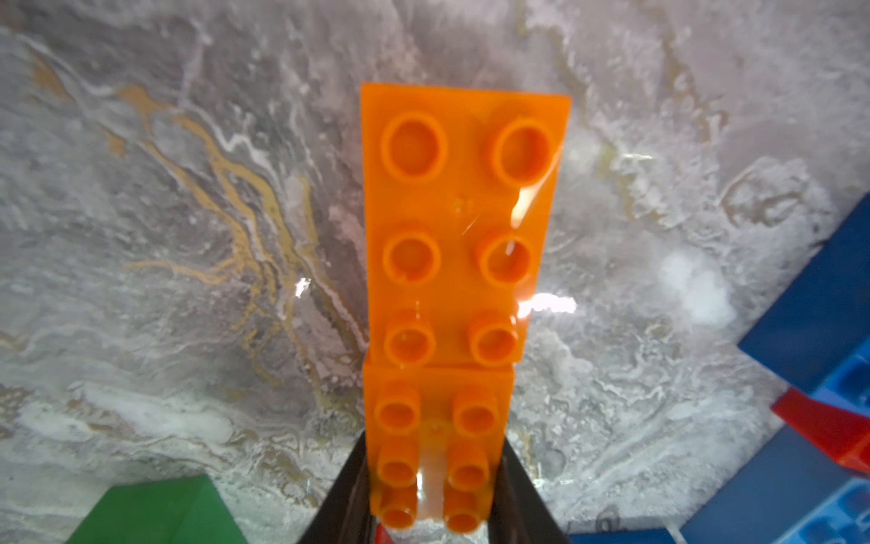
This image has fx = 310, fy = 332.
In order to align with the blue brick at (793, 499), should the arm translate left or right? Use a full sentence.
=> In the photo, the blue brick at (793, 499) is found to the right of the gripper.
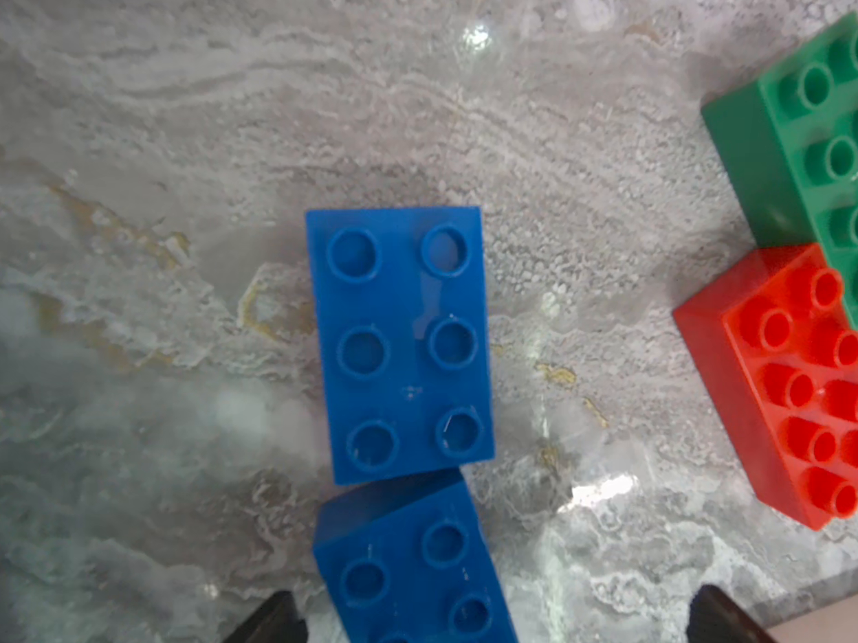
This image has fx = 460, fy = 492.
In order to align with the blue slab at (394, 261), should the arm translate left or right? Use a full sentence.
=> In the photo, the blue slab at (394, 261) is found to the left of the gripper.
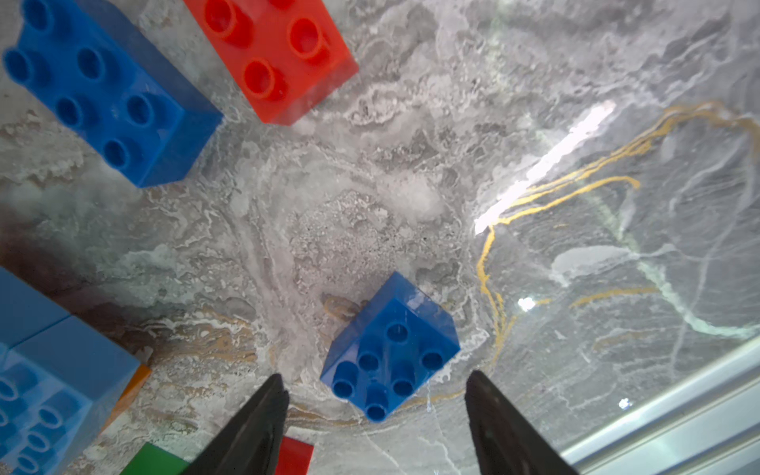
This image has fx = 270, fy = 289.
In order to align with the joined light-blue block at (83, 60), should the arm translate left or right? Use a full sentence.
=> In the photo, the joined light-blue block at (83, 60) is found to the left of the gripper.
